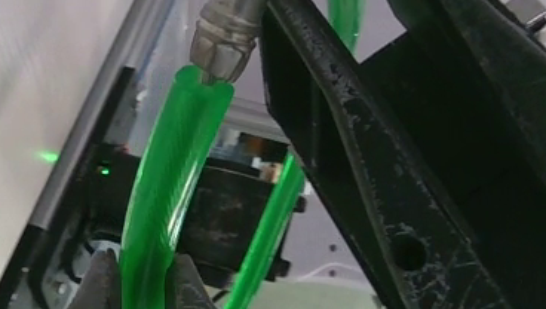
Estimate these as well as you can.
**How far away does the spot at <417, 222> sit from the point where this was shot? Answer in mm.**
147

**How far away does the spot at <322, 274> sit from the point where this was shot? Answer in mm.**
456

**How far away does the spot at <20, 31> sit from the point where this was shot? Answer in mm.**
299

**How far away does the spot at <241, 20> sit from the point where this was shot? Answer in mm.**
113

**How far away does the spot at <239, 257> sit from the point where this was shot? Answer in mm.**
426

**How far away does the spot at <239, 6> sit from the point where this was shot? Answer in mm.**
112

